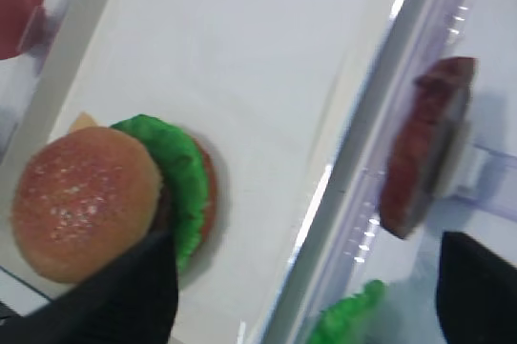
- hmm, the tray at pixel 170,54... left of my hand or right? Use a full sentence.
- Relative to the end effector, the tray at pixel 170,54 falls on the left.
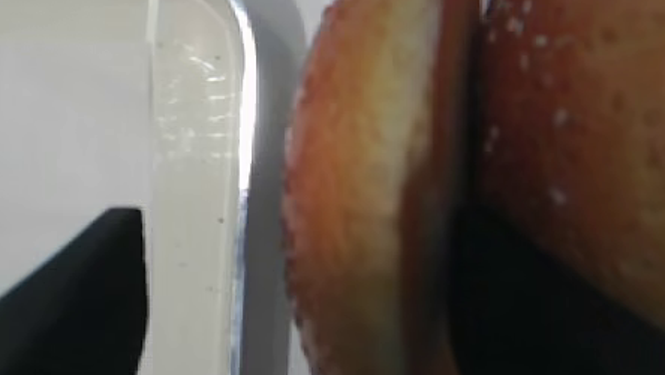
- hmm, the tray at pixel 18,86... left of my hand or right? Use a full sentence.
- Relative to the end effector, the tray at pixel 18,86 falls on the left.
